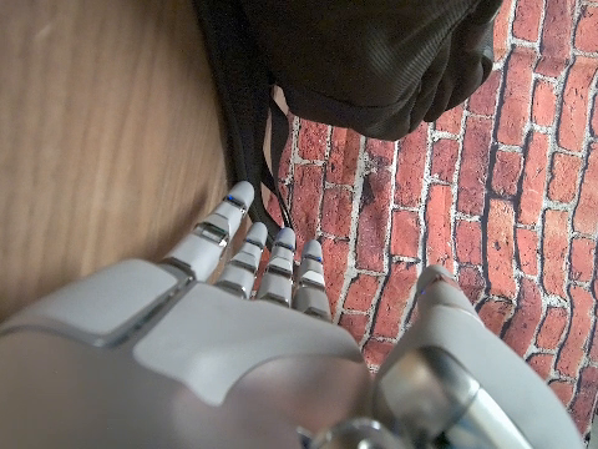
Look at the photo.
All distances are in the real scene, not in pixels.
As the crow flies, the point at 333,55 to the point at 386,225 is 0.436 m.
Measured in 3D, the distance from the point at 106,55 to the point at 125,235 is 0.060 m.
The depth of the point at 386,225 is 0.532 m.
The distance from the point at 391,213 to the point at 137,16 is 0.501 m.
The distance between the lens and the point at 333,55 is 0.132 m.
